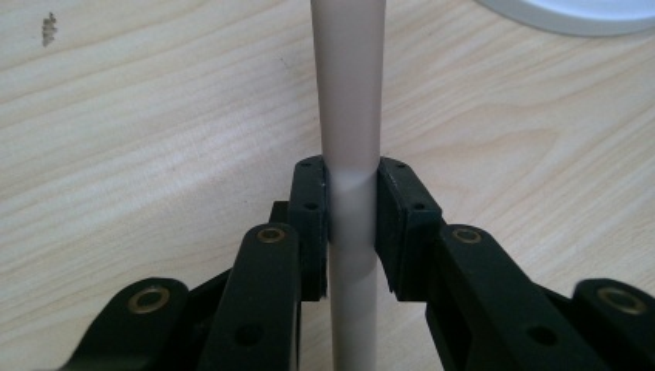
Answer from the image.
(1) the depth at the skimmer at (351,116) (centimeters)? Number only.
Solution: 8.5
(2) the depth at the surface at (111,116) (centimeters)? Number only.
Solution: 14.1
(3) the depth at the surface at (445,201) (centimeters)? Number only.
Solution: 14.8
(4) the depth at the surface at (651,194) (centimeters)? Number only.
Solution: 15.9
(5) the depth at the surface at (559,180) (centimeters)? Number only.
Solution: 15.6
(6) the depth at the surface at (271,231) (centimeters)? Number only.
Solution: 7.7
